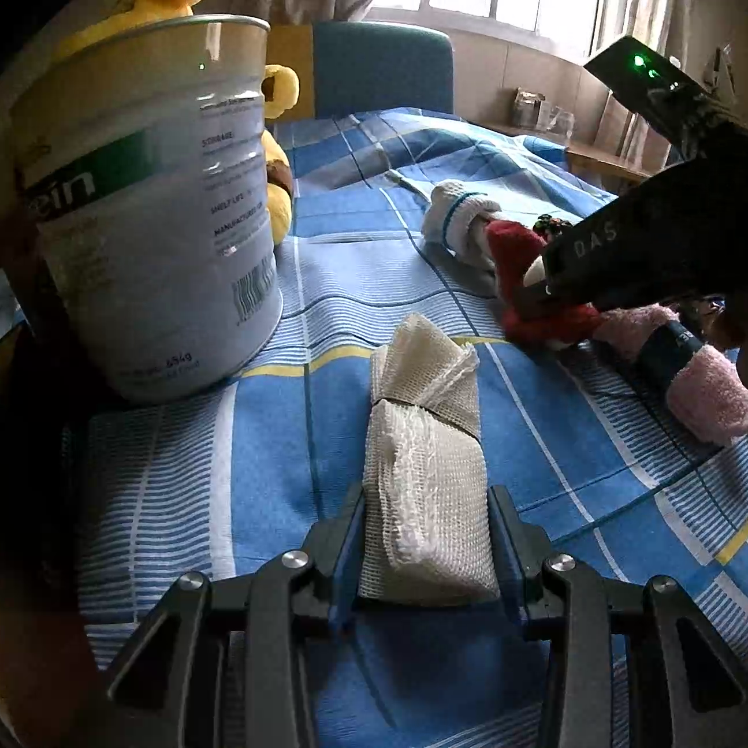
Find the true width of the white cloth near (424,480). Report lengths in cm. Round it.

approximately 4 centimetres

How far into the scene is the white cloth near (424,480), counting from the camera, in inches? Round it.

approximately 4 inches

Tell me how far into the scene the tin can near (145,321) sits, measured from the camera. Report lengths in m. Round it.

approximately 0.11 metres

